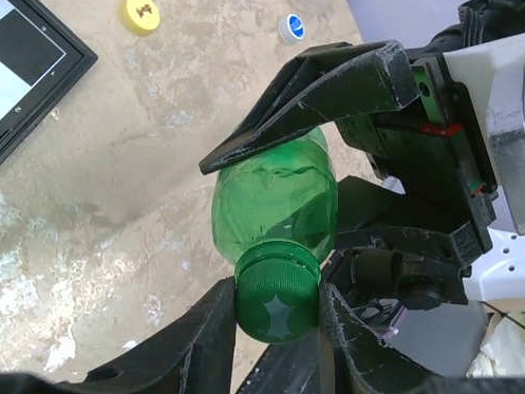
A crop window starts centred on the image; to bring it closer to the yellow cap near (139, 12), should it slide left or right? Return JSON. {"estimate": "left"}
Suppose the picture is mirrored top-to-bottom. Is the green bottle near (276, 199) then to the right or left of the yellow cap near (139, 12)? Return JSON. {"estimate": "right"}
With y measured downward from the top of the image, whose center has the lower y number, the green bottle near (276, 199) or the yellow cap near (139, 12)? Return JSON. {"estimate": "the yellow cap"}
